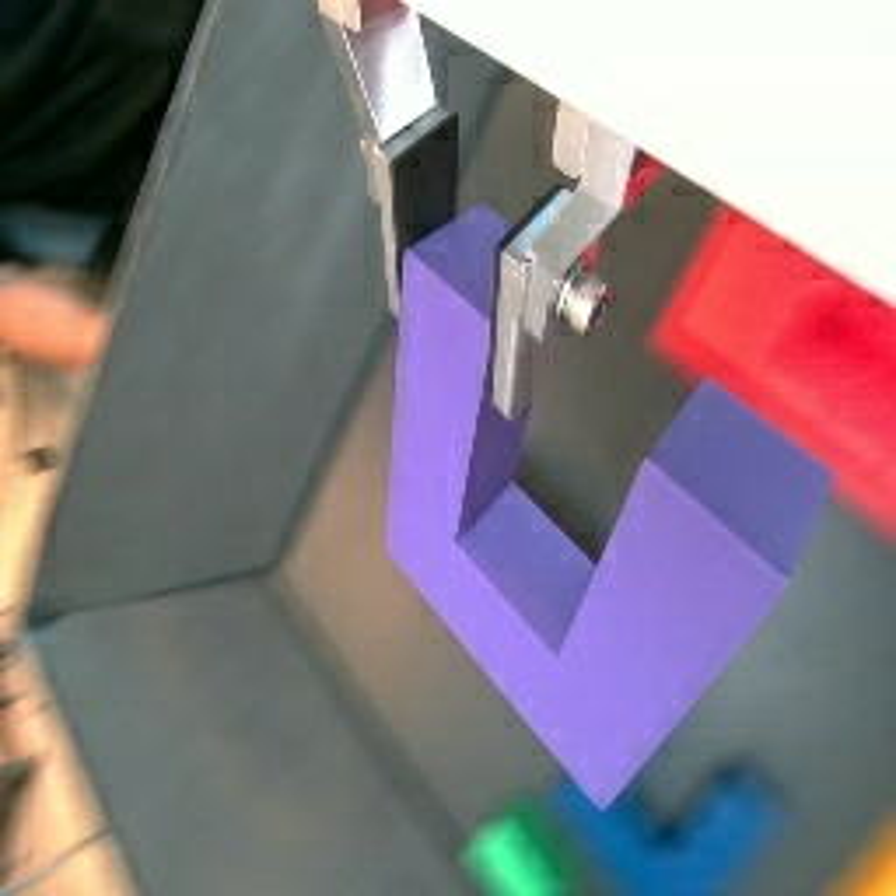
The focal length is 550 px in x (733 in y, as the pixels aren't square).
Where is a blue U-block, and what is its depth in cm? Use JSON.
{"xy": [705, 855], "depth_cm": 34.6}
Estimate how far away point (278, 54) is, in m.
0.429
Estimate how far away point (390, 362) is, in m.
0.504
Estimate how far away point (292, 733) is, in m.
0.490
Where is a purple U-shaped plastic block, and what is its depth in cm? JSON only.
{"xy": [603, 659], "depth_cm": 13.9}
